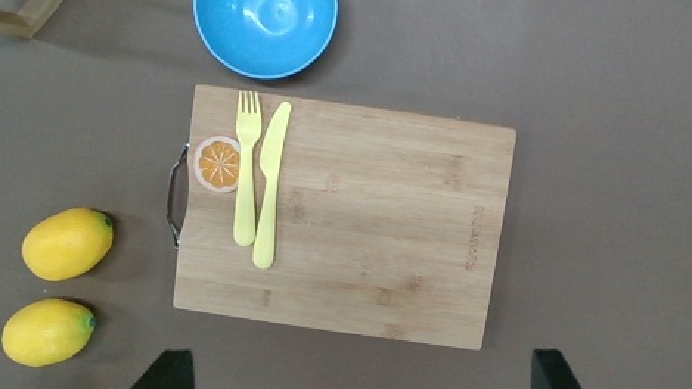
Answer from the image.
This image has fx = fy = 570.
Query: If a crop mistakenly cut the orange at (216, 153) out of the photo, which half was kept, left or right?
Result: Right.
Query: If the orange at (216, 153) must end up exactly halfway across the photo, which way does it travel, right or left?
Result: Right.
